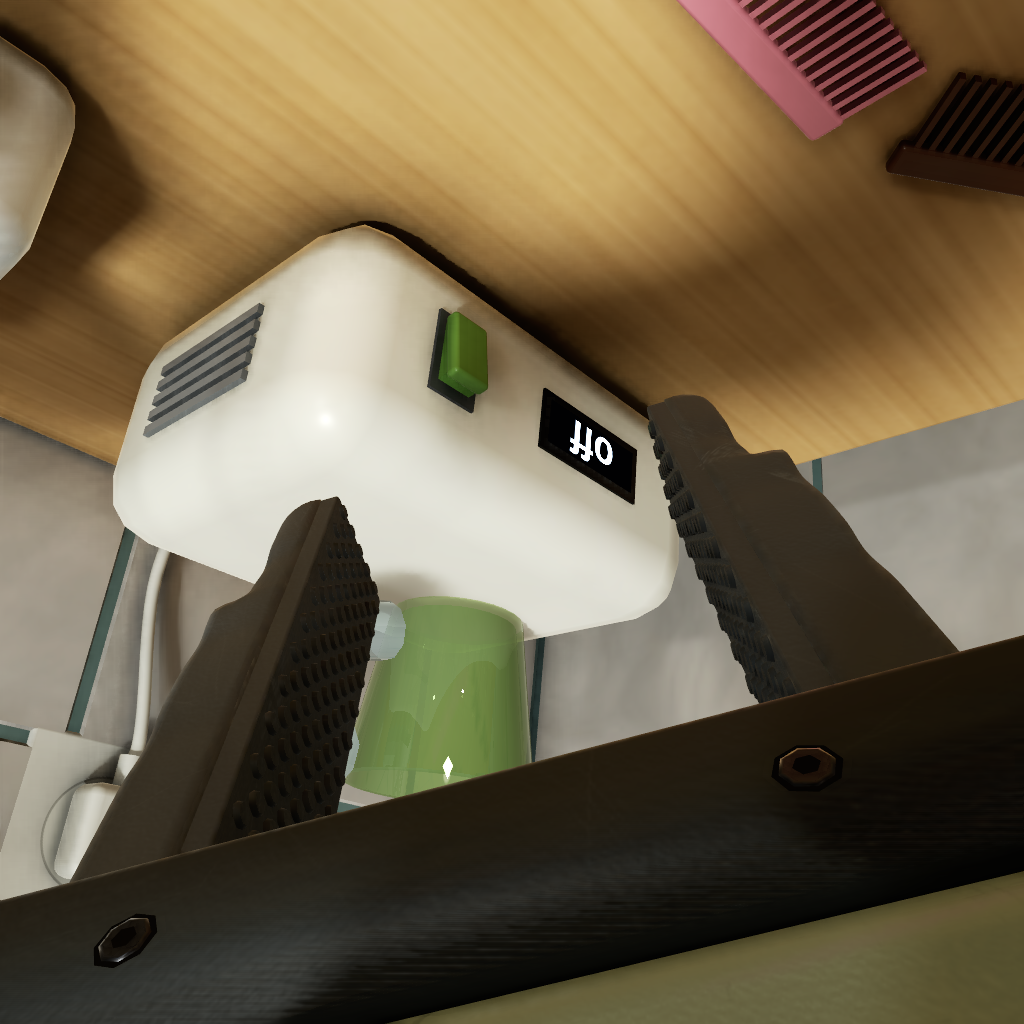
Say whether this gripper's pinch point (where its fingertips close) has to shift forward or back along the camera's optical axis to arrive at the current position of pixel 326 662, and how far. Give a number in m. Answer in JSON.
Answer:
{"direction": "back", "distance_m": 0.039}

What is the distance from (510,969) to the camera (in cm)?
5.9

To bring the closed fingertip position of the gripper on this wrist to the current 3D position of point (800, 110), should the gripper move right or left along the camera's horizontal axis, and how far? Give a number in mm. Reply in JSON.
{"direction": "right", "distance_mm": 74}

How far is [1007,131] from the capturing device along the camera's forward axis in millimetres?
249

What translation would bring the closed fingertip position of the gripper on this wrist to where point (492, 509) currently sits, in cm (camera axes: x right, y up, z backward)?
(-0.5, 0.0, -12.0)

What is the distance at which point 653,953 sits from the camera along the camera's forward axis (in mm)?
59

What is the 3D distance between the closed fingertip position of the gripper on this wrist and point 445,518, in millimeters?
118

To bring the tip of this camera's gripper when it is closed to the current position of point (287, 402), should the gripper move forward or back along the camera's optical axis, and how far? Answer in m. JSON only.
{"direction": "forward", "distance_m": 0.085}

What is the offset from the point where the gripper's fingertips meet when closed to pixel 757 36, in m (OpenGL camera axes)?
(0.059, 0.111, -0.044)

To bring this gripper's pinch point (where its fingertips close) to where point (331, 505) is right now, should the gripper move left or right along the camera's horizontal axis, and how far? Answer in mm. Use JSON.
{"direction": "left", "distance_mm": 32}

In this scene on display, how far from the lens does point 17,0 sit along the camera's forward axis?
0.803 feet

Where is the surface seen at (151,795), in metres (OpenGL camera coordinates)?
(-0.040, -0.031, -0.107)

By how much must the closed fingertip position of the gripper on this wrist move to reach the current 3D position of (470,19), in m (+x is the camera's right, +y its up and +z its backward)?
(-0.009, 0.119, -0.052)

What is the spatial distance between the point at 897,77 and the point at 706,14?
5.2 centimetres

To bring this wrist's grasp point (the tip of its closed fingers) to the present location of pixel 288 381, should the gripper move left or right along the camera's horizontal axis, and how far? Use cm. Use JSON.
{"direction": "left", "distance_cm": 6.2}

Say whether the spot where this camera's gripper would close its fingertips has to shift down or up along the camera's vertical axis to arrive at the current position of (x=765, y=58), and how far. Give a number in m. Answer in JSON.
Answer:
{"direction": "up", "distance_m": 0.109}

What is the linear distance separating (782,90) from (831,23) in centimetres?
1.9

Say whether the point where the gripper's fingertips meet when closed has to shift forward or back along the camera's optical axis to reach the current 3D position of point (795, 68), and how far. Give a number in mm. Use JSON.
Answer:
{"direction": "forward", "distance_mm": 52}

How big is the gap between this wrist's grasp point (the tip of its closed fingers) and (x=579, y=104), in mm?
130
